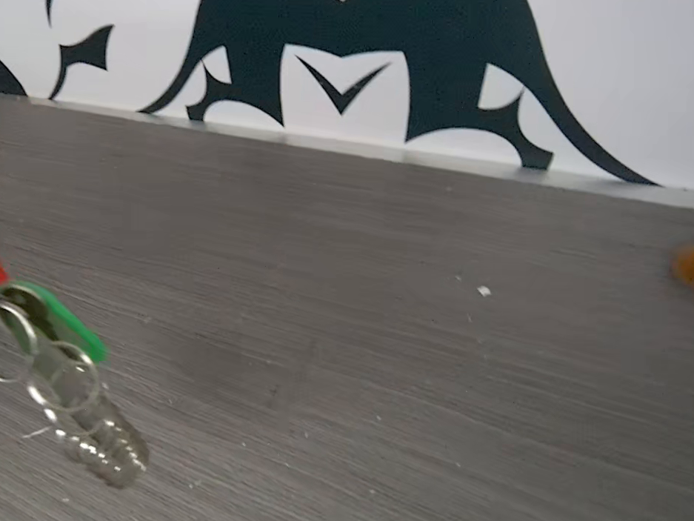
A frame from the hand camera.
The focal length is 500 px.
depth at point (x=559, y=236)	0.44 m.
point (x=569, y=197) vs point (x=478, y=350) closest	Point (x=478, y=350).
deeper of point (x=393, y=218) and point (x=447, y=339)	Point (x=393, y=218).
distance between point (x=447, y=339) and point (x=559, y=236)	0.12 m.
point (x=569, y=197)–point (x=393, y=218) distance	0.13 m.
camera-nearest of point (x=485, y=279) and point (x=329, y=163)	Point (x=485, y=279).
